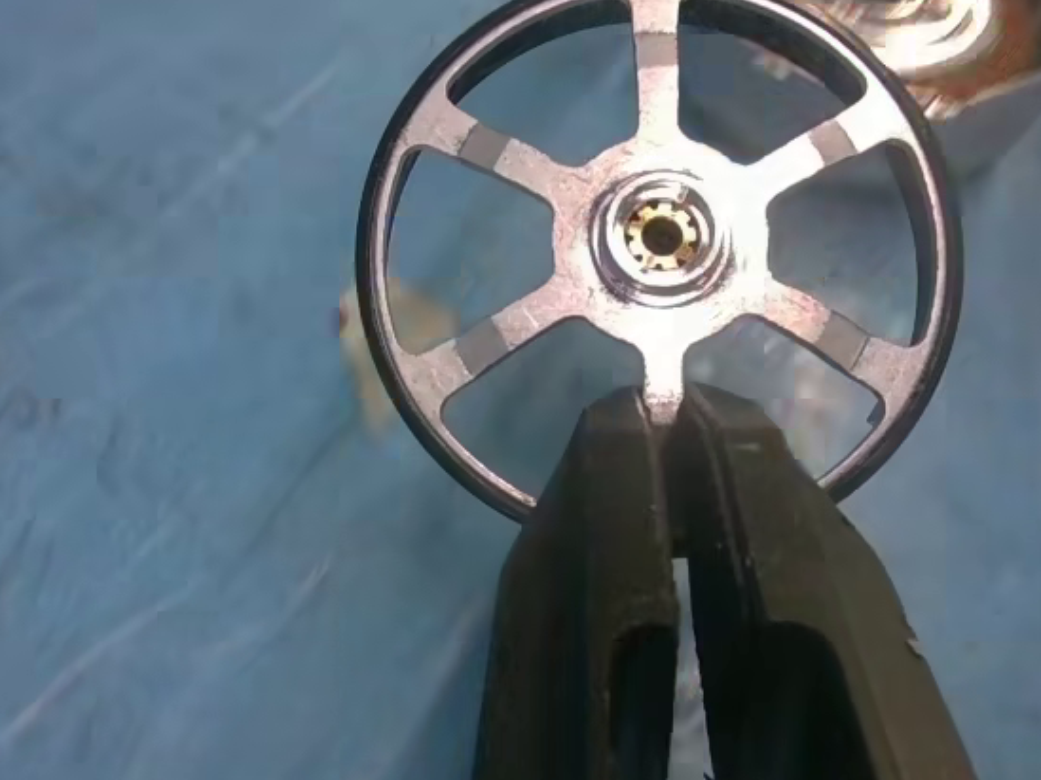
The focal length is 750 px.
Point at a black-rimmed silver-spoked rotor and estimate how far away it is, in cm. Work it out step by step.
Position in the image: (660, 221)
Edges: (359, 257), (955, 218)
Size in pixels = √((955 - 359)² + (257 - 218)²) = 597 px
Real size ≈ 7.7 cm
Distance = focal length · real size / size in pixels = 750 · 7.7 / 597 = 9.7 cm
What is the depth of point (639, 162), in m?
0.097
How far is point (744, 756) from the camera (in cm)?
6.7
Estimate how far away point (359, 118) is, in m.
0.182
